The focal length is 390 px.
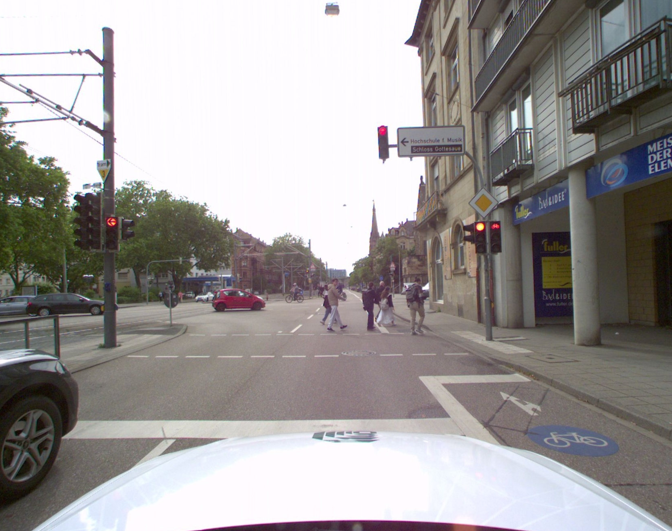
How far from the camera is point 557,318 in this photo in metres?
12.7

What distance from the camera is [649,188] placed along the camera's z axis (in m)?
11.4

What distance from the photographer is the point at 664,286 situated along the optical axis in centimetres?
1123

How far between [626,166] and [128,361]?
34.0 feet

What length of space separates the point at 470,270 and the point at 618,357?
25.7ft

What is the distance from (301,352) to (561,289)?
8.76 meters

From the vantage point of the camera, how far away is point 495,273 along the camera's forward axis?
42.0 ft

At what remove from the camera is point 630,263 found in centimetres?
1215

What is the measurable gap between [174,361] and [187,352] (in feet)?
3.54

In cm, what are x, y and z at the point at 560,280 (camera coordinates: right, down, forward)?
(711, 49, 1239)

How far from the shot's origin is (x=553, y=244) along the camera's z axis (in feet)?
40.9

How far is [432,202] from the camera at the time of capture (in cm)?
1861

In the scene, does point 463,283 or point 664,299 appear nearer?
point 664,299

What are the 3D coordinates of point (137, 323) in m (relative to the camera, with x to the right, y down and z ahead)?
(-8.88, 2.58, 17.55)

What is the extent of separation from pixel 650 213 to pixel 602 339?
4.78 metres

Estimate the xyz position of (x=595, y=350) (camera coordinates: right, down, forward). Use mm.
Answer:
(5182, 1686, 7753)

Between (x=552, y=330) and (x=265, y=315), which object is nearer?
(x=552, y=330)

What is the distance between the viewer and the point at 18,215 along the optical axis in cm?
3126

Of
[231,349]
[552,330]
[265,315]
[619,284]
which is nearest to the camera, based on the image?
[231,349]

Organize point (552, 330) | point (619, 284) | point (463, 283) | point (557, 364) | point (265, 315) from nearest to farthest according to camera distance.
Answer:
point (557, 364), point (552, 330), point (619, 284), point (463, 283), point (265, 315)

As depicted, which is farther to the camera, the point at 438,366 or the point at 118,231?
the point at 118,231

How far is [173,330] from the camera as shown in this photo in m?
13.0

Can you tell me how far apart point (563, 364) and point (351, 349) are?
4.37 meters
